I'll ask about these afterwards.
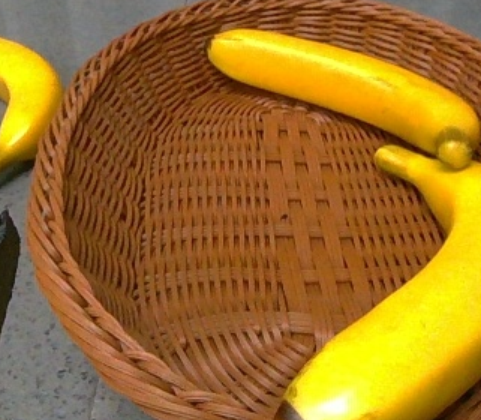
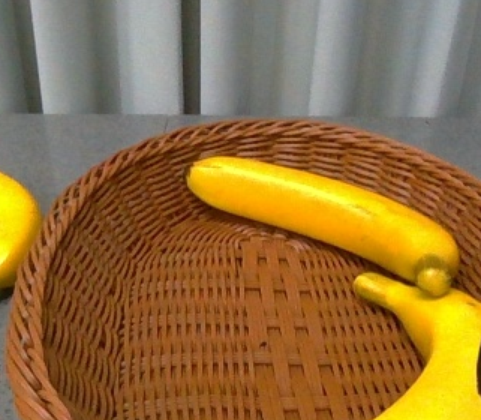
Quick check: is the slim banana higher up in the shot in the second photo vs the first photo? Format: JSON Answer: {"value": "no"}
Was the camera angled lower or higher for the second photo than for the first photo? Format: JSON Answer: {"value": "higher"}
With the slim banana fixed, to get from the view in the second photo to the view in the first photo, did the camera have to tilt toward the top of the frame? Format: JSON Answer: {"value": "no"}
